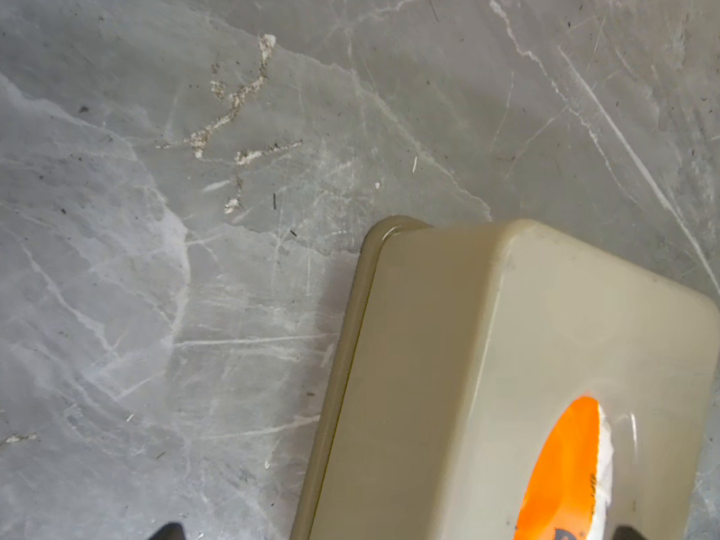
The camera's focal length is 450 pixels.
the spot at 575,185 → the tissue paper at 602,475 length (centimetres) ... 15.7
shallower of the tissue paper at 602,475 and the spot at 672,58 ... tissue paper at 602,475
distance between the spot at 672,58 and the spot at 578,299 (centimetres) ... 22.6
